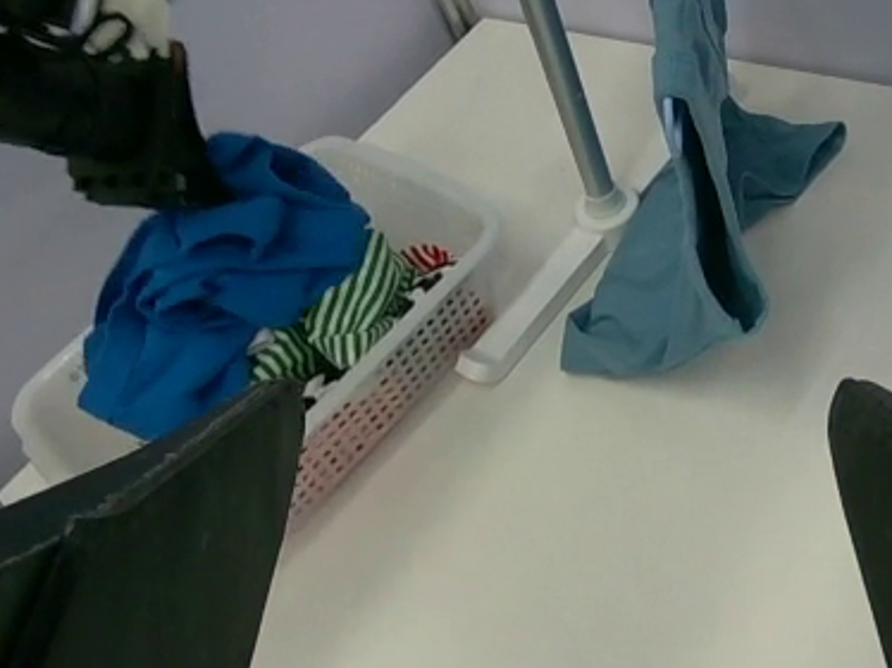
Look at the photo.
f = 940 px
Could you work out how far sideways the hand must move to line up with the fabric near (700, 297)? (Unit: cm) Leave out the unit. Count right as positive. 7.2
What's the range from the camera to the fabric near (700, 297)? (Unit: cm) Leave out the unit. 51.8
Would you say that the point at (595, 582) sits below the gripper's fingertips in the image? yes
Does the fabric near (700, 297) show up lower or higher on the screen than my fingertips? higher
